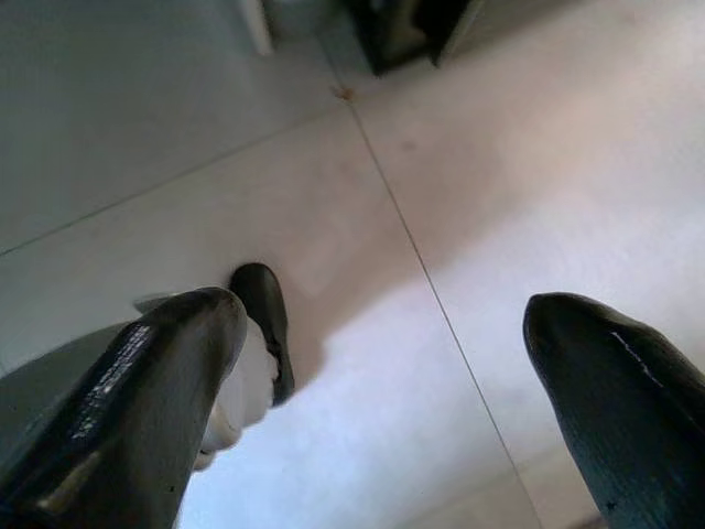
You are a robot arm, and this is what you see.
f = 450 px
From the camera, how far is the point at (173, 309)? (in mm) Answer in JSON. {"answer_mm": 81}
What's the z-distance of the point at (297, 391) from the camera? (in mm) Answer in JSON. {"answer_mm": 621}
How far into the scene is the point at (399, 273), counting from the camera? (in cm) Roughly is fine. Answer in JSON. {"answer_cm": 63}
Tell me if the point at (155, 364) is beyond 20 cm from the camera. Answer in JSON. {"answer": false}
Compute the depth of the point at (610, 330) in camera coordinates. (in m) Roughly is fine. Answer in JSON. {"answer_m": 0.07}
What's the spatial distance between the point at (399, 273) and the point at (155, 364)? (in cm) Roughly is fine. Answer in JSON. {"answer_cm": 57}
